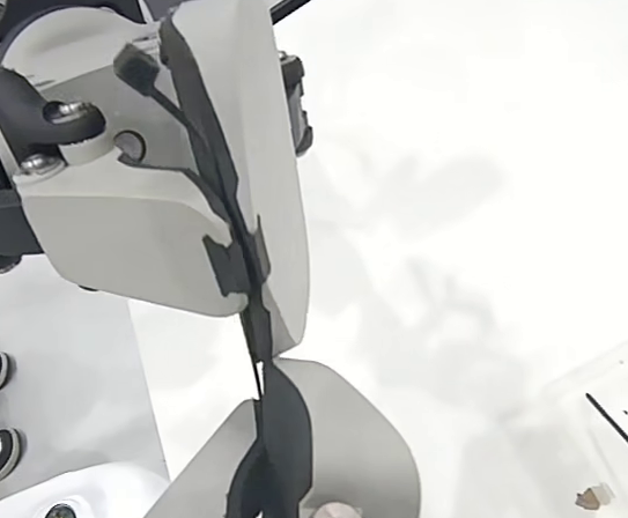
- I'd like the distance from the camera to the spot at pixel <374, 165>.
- 40.1 centimeters
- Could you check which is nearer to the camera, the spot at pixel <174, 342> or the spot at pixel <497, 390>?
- The spot at pixel <497, 390>
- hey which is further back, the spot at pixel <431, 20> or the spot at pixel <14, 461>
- The spot at pixel <14, 461>
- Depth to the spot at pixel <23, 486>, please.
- 100.5 centimeters
